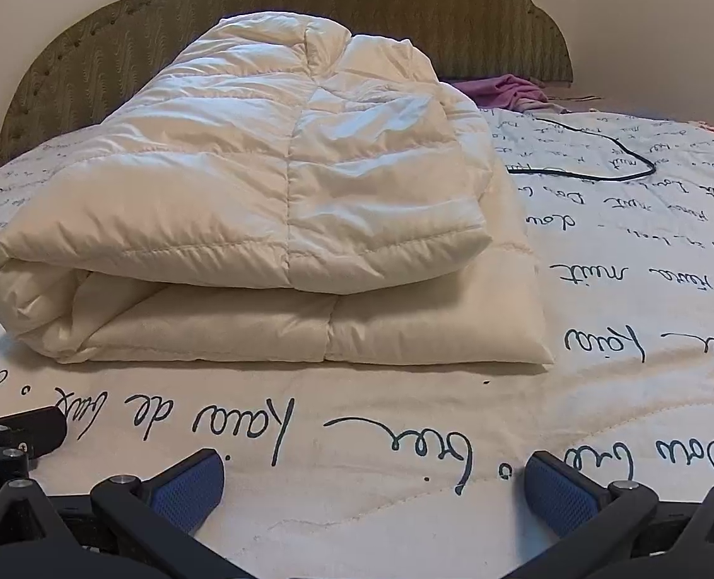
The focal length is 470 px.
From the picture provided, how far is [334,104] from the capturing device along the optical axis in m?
0.243

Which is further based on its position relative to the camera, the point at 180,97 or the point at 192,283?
the point at 180,97

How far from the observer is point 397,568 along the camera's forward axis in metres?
0.112

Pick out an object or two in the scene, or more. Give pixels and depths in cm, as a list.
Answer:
- bed [669,363]: 16.9 cm
- puffy white jacket [259,206]: 18.1 cm

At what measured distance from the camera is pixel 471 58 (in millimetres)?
1468

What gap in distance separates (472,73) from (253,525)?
1.669 metres

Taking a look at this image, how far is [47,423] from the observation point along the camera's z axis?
5.97 inches

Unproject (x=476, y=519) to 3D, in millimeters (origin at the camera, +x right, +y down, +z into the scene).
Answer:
(35, 68, 124)

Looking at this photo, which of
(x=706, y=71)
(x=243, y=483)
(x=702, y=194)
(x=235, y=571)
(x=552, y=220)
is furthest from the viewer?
(x=706, y=71)

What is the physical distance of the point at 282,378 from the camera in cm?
17.9

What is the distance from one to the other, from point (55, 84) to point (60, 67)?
4.1 centimetres

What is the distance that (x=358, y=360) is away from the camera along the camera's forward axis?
0.180 metres

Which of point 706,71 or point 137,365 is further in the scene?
point 706,71

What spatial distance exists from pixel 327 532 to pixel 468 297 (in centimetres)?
10.2

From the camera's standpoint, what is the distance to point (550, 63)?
1.710 meters

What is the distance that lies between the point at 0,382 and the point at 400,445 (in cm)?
19.5

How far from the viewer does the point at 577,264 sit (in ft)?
0.806

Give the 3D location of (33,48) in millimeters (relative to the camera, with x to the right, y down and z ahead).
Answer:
(-729, -570, 771)
